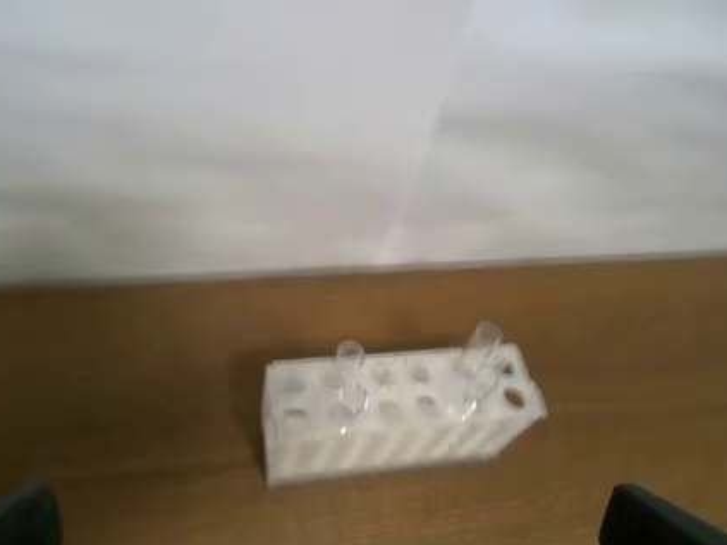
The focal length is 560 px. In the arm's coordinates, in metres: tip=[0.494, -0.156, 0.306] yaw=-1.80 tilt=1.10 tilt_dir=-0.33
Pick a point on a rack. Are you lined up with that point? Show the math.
Rack: pixel (401, 428)
Spot straight below the gripper: below the picture
Error right in the picture ≈ 0.076 m
Error up in the picture ≈ 0.126 m
Picture right, in the arm's axes = (cos(yaw), sin(yaw)) = (cos(-1.80), sin(-1.80)) = (-0.227, -0.974)
Picture up, in the arm's axes = (-sin(yaw), cos(yaw)) = (0.974, -0.227)
Move = error right × picture right + error up × picture up = 0.076 × (-0.227, -0.974) + 0.126 × (0.974, -0.227) = (0.105, -0.103) m
Goal = tip + move = (0.494, -0.156) + (0.105, -0.103) = (0.599, -0.259) m
Length of the move = √(0.105² + (-0.103)²) = 0.147 m
Lined up (within 0.02 m)? 0.147 ≥ 0.02, so no
